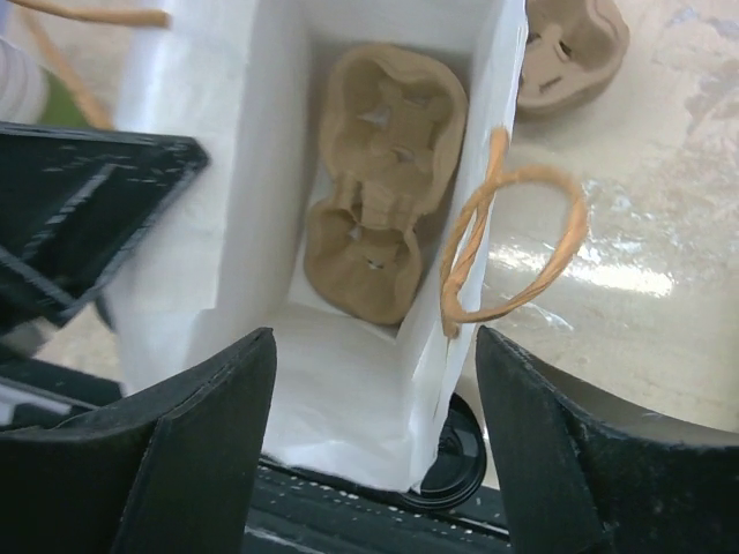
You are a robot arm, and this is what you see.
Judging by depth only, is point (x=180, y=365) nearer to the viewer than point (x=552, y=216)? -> Yep.
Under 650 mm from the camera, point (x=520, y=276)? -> Yep.
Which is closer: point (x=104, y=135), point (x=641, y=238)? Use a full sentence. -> Checking point (x=104, y=135) against point (x=641, y=238), the one with less depth is point (x=104, y=135).
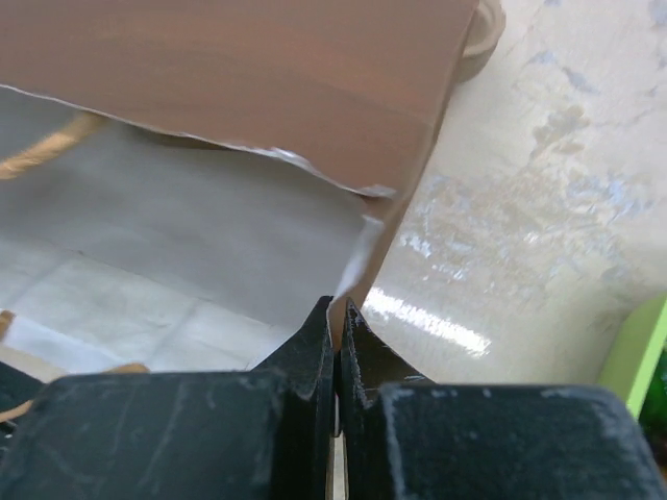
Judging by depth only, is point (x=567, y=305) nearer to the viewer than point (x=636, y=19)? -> Yep.
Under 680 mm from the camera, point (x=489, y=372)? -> Yep.
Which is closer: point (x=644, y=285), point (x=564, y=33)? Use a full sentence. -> Checking point (x=644, y=285) against point (x=564, y=33), the one with less depth is point (x=644, y=285).
